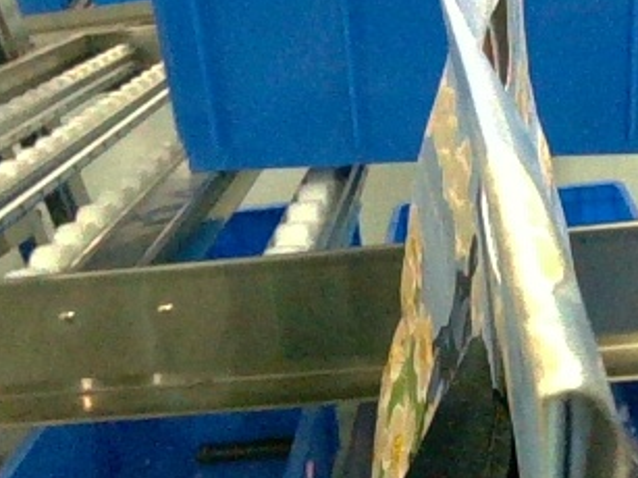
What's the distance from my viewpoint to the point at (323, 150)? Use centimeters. 59.6 centimeters
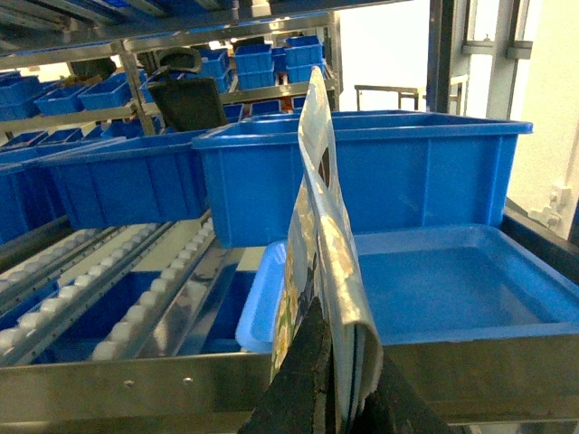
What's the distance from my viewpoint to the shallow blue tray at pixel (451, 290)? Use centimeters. 42.9 centimeters
